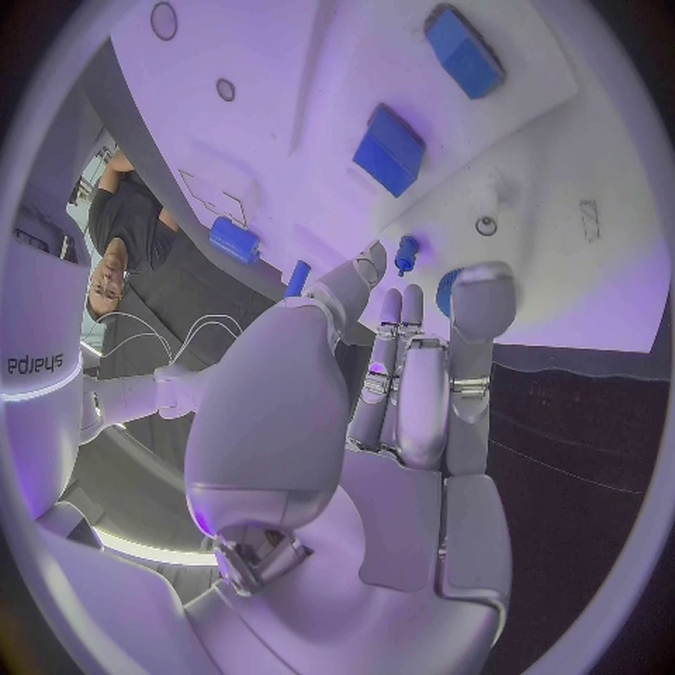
Q: How much farther from the viewer is the surface at (222,283) than the surface at (333,225) in cm?
A: 97.1 cm.
Q: Estimate the distance that separates the small blue peg at (404,253) and the surface at (217,231). (Unit: cm)
A: 21.9 cm.
Q: Need depth of the surface at (386,221) from the camera. (Unit: cm)
A: 10.4 cm.
Q: what depth is the small blue peg at (404,253) at
(Unit: cm)
A: 11.0 cm.
Q: I'd like to know the distance between the surface at (349,148) and the surface at (386,221). (Unit: cm)
A: 4.3 cm.
Q: Work out how far the surface at (224,183) is from the camera's viewpoint. (Unit: cm)
A: 11.1 cm.
Q: distance camera the surface at (217,231)
(Unit: cm)
A: 19.1 cm.
